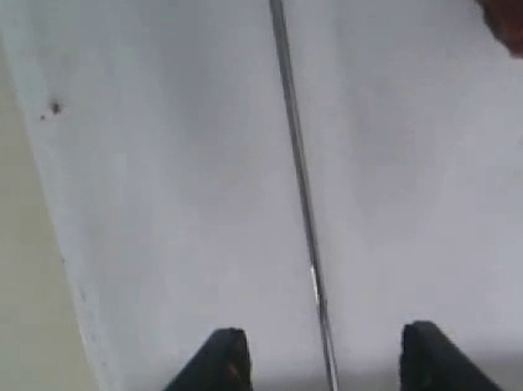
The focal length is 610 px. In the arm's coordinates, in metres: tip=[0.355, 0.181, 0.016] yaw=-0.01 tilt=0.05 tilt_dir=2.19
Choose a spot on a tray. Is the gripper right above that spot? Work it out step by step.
Tray: pixel (170, 202)
Where the gripper would land: (323, 306)
Offset right in the image ≈ -0.036 m
Offset up in the image ≈ 0.025 m
Image right, in the arm's axes = (cos(yaw), sin(yaw)) = (cos(-0.01), sin(-0.01)) = (1.000, -0.010)
Image up, in the arm's axes = (-sin(yaw), cos(yaw)) = (0.010, 1.000)
Move = offset right · image right + offset up · image up = -0.036 · (1.000, -0.010) + 0.025 · (0.010, 1.000) = (-0.036, 0.025) m
Target = tip + move = (0.355, 0.181) + (-0.036, 0.025) = (0.319, 0.206) m
Length of the move = √((-0.036)² + 0.025²) = 0.044 m
Lined up (within 0.02 m)? 0.044 ≥ 0.02, so no
